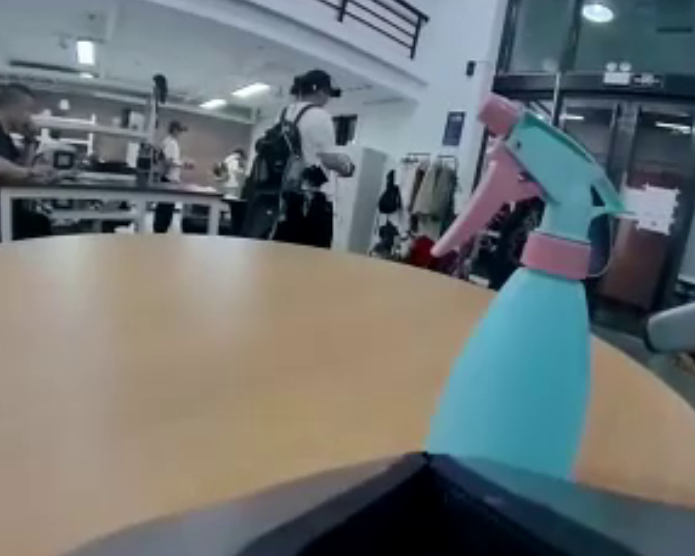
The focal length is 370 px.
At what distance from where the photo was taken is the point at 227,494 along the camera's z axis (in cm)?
16.7

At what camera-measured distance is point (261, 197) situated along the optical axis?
2.10 metres

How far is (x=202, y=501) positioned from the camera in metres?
0.16

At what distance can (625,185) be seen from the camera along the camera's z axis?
292.4cm

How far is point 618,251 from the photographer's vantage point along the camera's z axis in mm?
2999

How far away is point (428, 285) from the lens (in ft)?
2.23

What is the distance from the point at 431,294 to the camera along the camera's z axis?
615mm

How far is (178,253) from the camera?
0.63 meters
